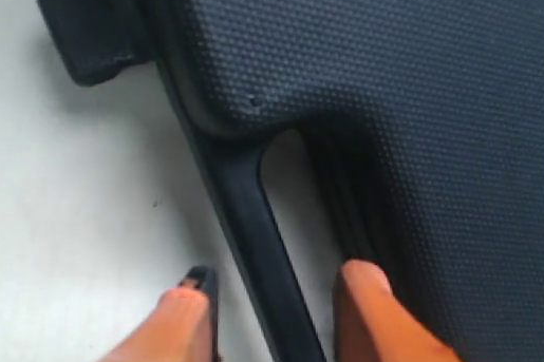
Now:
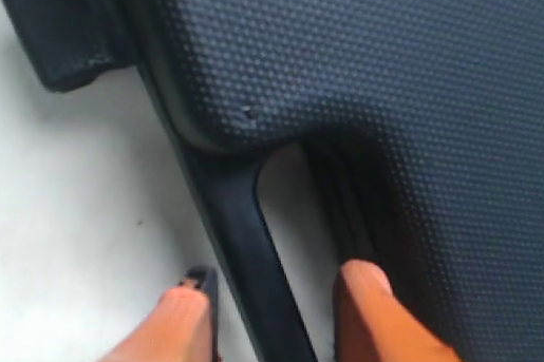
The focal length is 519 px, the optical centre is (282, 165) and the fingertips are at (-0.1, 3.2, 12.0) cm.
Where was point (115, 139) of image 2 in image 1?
[133, 130]
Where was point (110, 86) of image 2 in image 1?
[131, 80]
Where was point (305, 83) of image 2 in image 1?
[302, 75]
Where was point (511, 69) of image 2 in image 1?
[486, 61]
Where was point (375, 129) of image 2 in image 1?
[363, 115]
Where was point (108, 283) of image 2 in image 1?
[125, 262]
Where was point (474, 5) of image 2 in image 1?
[452, 5]
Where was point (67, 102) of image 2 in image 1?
[92, 97]
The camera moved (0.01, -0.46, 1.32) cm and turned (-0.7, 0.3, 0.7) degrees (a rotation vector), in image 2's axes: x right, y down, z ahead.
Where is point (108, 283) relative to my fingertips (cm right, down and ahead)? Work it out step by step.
In image 1: (125, 262)
Lens distortion: small
Corrected for the turn = (125, 262) rotated by (0.7, -0.3, -0.7) degrees = (124, 258)
Disparity in y = 258 - 283 = -25 px
Pixels from centre = 258 - 165 = 93 px
Depth = (focal length × move down - pixels from centre × move ahead) / disparity = (519 × (-0.46) - 93 × 1.32) / (-25) = (-238.74 - 122.76) / (-25) = -361.5 / (-25) = 14.5 cm
Right of the camera = (x - centre x) × depth / focal length = (108 - 282) × 14.5 / 519 = -4.9 cm
Down from the camera = (y - centre y) × depth / focal length = (283 - 165) × 14.5 / 519 = 3.3 cm
Offset = (right, down, depth) - fingertips = (-4.9, 3.3, 14.5) - (-0.1, 3.2, 12.0) = (-4.8, 0.1, 2.5) cm
Would the fingertips close on that exact spot? no
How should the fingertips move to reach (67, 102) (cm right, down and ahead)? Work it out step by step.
In image 1: (92, 97)
Lens distortion: small
Corrected for the turn = (92, 97) rotated by (0.7, -0.3, -0.7) degrees = (88, 93)
Disparity in x = 88 - 67 = 21 px
Pixels from centre = 88 - 282 = -194 px
Depth = (focal length × move right - pixels from centre × move ahead) / disparity = (519 × 0.01 - (-194) × 1.32) / 21 = (5.19 - (-256.08)) / 21 = 261.27 / 21 = 12.4 cm
Right of the camera = (x - centre x) × depth / focal length = (67 - 282) × 12.4 / 519 = -5.1 cm
Down from the camera = (y - centre y) × depth / focal length = (102 - 165) × 12.4 / 519 = -1.5 cm
Offset = (right, down, depth) - fingertips = (-5.1, -1.5, 12.4) - (-0.1, 3.2, 12.0) = (-5.0, -4.7, 0.4) cm
Would the fingertips close on that exact spot? no
